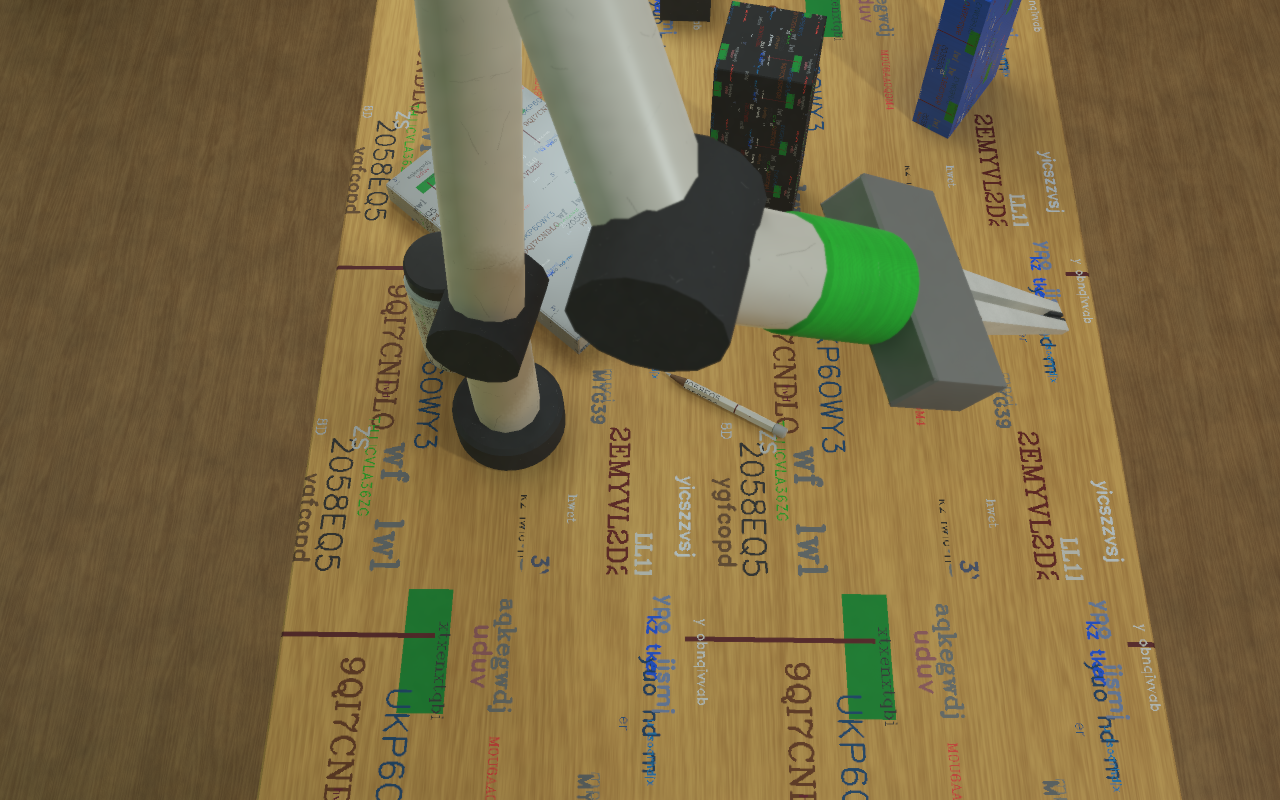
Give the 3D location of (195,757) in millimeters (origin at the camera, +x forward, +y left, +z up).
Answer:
(1650, 571, -459)

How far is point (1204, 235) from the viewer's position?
2019 mm

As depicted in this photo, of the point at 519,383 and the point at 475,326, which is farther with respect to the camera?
the point at 519,383

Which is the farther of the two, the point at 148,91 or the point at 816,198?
the point at 148,91

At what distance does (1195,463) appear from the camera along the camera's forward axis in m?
1.835

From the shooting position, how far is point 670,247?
0.486 meters

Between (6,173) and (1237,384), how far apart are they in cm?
195.5

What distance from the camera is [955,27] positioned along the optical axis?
1.070 metres

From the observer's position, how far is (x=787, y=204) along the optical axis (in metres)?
1.073

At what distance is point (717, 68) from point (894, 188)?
34.8cm

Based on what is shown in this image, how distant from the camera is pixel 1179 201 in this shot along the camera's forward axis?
2.050 metres

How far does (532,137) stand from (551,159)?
0.101 feet

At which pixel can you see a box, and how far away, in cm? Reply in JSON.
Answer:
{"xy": [767, 92], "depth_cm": 96.1}

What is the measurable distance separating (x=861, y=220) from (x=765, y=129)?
0.392 m

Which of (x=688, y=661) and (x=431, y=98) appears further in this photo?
(x=688, y=661)

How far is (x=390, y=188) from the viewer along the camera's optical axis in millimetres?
1128

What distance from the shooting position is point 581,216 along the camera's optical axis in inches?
43.76

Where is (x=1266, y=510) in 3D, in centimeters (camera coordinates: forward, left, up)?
(180.0, -87.8, -15.5)
